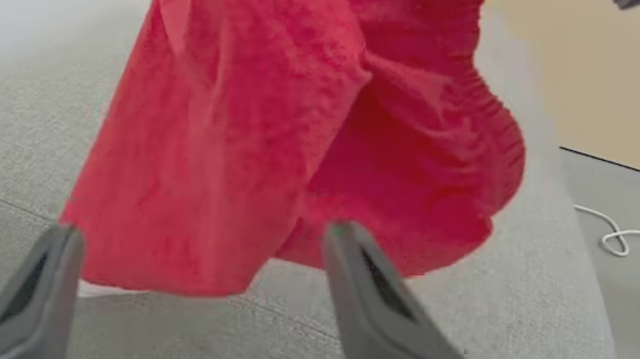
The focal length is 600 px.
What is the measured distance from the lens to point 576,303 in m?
0.430

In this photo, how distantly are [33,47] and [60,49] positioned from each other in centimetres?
39.2

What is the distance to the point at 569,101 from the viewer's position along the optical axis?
162.4 cm

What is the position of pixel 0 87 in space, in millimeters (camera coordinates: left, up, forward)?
(253, 75, 441)

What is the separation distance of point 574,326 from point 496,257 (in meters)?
0.061

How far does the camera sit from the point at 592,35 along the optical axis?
1543 millimetres

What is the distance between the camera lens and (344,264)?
0.098 metres

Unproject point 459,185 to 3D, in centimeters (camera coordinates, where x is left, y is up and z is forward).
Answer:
(-4.3, -0.2, 20.4)

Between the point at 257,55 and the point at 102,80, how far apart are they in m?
0.364

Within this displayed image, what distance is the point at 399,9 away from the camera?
190 mm

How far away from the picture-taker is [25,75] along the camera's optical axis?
467 millimetres

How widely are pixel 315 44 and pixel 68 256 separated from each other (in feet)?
0.291

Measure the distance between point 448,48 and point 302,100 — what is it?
6.1 centimetres

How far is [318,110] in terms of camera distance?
0.500 ft

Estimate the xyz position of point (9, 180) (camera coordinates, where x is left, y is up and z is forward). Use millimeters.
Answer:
(206, 0, 369)

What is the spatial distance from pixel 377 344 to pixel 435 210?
4.95 inches

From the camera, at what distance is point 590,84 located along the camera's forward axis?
159.9cm

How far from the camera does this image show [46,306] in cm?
7.9
